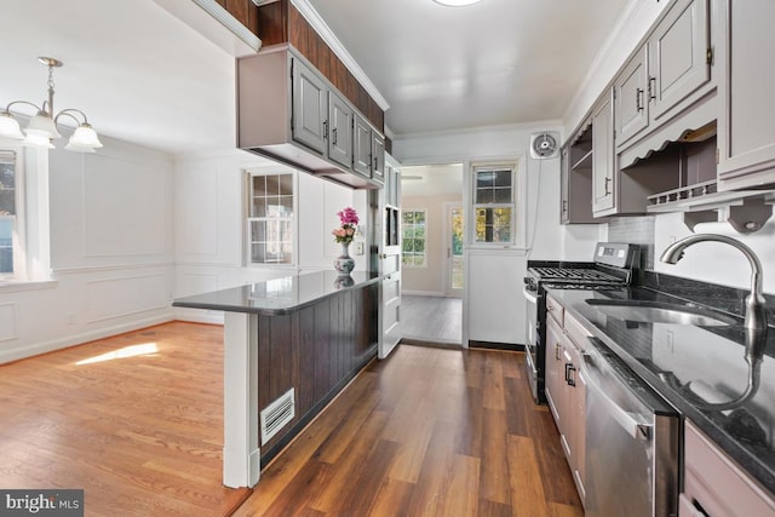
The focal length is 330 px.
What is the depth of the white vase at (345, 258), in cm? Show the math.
Edge pixels: (347, 242), (343, 274)
Physical span ~ 29.7 cm
Apparent span = sqrt((347 - 343)**2 + (274 - 242)**2) = 32 px
Distance from the camera = focal length * physical span / apparent span = 330 * 29.7 / 32 = 306.3 cm
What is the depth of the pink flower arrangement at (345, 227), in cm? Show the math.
Edge pixels: (351, 207), (341, 243)
Physical span ~ 33.9 cm
Apparent span = sqrt((351 - 341)**2 + (243 - 207)**2) = 37 px
Distance from the camera = focal length * physical span / apparent span = 330 * 33.9 / 37 = 302.4 cm
